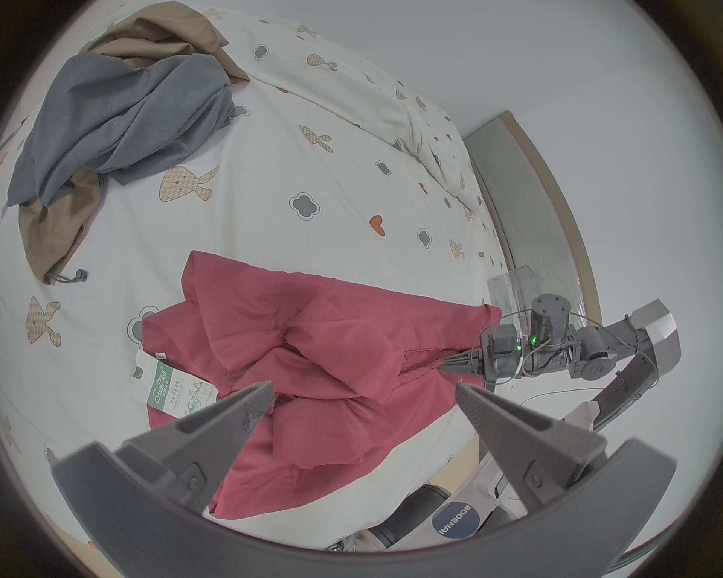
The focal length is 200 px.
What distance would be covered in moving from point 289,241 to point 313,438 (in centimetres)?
22.6

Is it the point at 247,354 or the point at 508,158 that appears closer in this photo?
the point at 247,354

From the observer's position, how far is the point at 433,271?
0.42 meters

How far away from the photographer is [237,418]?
0.06 meters

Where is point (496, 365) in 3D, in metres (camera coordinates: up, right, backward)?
(-0.122, 0.217, -0.265)

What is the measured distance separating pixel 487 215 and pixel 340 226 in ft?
3.12

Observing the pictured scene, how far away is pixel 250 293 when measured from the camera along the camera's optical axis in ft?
0.63

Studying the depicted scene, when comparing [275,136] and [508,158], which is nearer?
[275,136]

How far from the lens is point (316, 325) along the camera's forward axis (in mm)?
191

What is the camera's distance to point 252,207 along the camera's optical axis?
22.3cm

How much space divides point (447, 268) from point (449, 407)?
0.32m

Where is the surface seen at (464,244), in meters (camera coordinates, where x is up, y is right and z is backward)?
(0.143, 0.329, -0.569)

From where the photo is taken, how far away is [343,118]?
393 mm

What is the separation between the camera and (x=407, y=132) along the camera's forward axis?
0.46 meters

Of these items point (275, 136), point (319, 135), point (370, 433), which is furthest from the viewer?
point (319, 135)

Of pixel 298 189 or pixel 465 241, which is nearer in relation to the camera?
pixel 298 189

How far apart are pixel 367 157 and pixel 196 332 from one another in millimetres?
456

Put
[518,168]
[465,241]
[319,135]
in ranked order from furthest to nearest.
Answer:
[518,168]
[465,241]
[319,135]

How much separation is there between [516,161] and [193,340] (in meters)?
1.43

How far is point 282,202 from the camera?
0.823 ft

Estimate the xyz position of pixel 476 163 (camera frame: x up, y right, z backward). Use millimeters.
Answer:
(810, 741, -1004)

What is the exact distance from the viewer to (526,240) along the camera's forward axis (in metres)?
0.80

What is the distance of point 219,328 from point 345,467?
195mm
